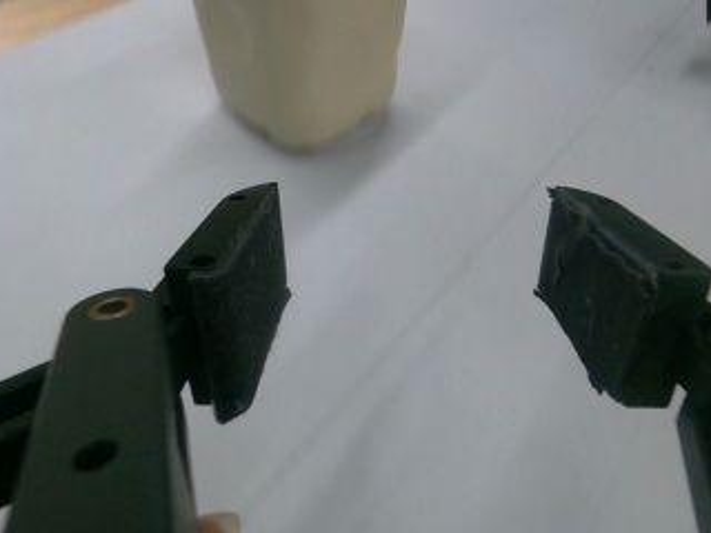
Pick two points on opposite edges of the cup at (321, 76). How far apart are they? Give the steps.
True size ≈ 9.4 cm
Edge pixels: (214, 76), (394, 76)
Apparent size = 394 - 214 = 180 px
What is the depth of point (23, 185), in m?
0.227
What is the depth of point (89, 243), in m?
0.211
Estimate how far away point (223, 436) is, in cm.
16.9
